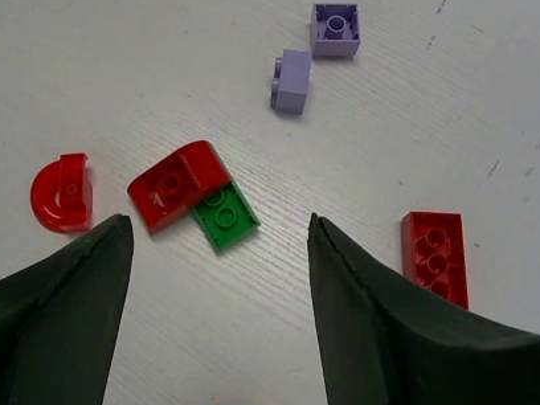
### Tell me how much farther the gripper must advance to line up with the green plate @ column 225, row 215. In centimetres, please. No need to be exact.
Approx. 11 cm.

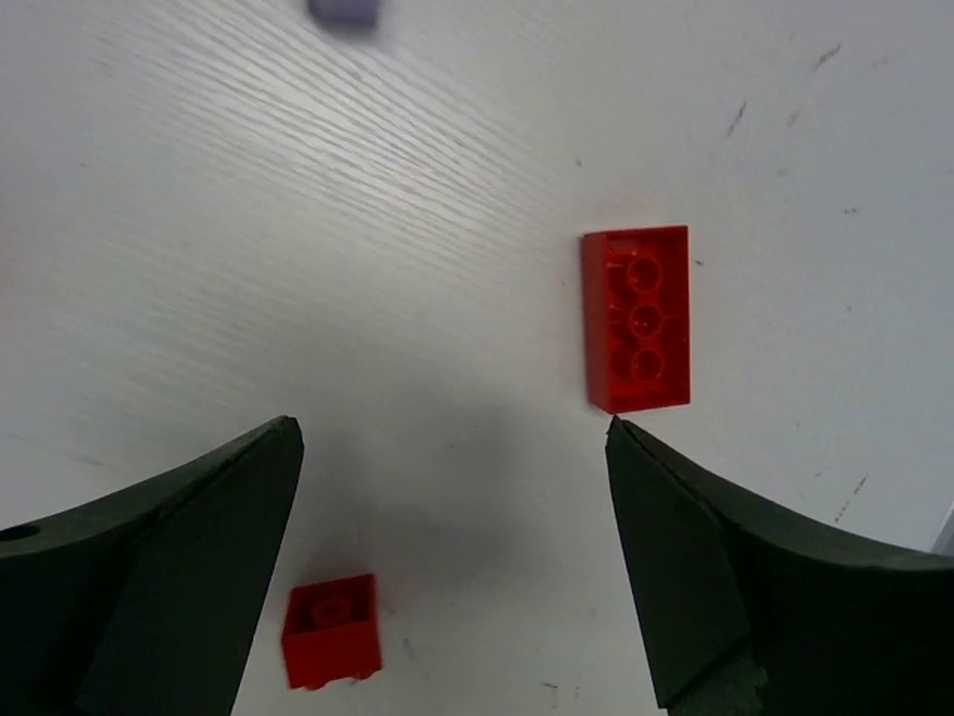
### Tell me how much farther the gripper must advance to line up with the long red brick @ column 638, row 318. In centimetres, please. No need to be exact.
Approx. 6 cm.

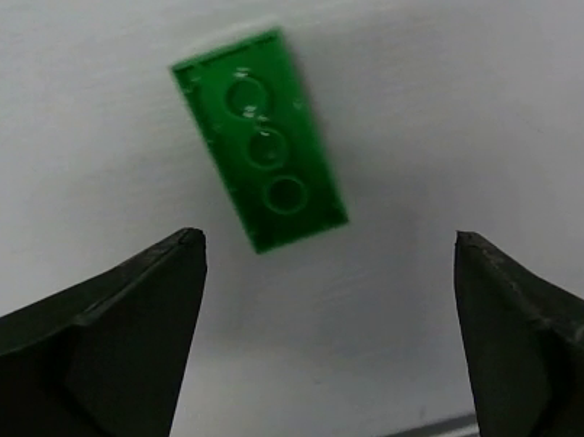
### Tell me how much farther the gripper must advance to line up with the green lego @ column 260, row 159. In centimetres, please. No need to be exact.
Approx. 3 cm.

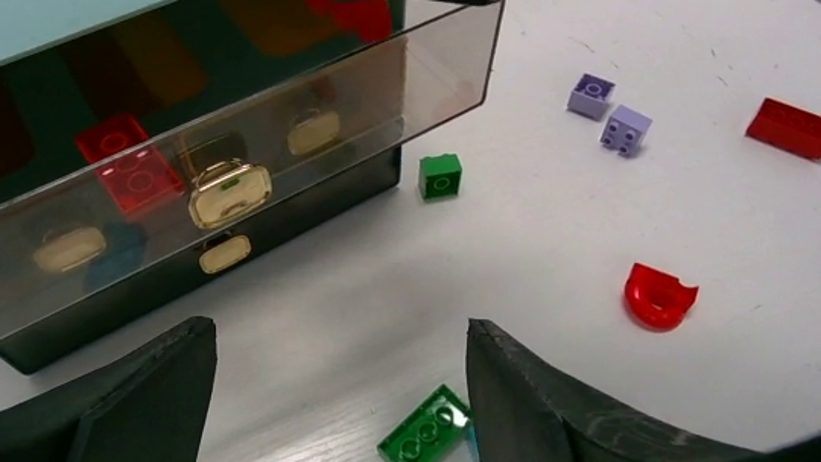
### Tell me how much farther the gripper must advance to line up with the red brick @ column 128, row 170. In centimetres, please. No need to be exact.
Approx. 10 cm.

